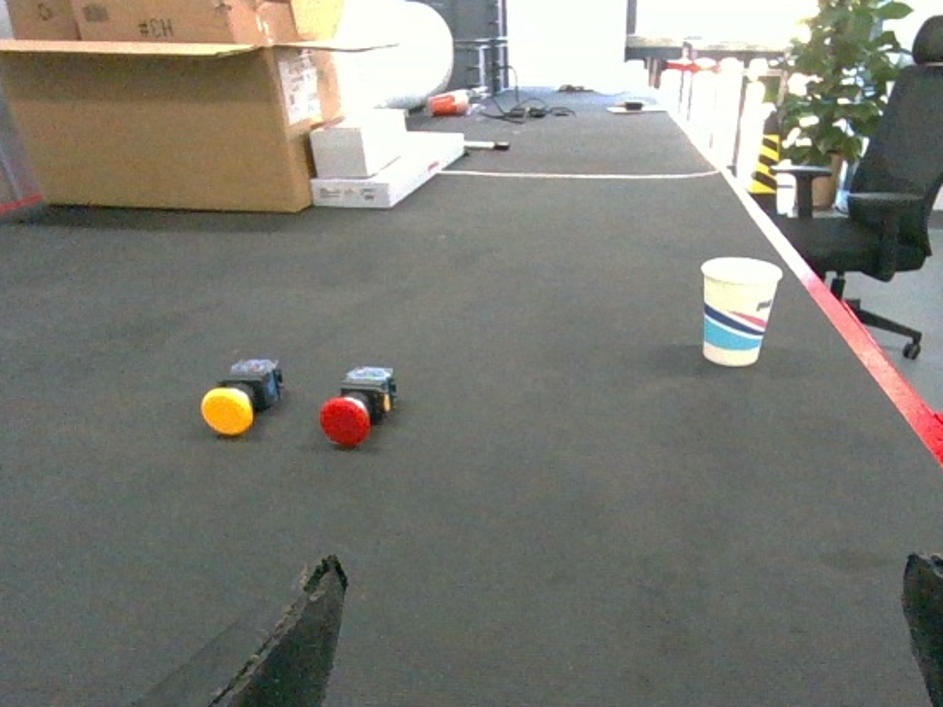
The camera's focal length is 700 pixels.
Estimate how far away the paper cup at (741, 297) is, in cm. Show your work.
Physical size ≈ 10.6 cm
Edge pixels: (741, 258), (741, 367)
Size in pixels = 367 − 258 = 109 px
Distance from the camera = focal length × physical size ÷ size in pixels = 700 × 10.6 ÷ 109 = 68.1 cm
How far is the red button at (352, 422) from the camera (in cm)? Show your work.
Physical size ≈ 3.8 cm
Edge pixels: (320, 422), (371, 422)
Size in pixels = 371 − 320 = 51 px
Distance from the camera = focal length × physical size ÷ size in pixels = 700 × 3.8 ÷ 51 = 52.2 cm
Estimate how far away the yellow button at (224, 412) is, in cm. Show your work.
Physical size ≈ 4.0 cm
Edge pixels: (201, 412), (253, 412)
Size in pixels = 253 − 201 = 52 px
Distance from the camera = focal length × physical size ÷ size in pixels = 700 × 4.0 ÷ 52 = 53.8 cm
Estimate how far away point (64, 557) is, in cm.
43.5
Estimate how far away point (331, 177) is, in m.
1.193
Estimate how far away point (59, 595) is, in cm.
40.7
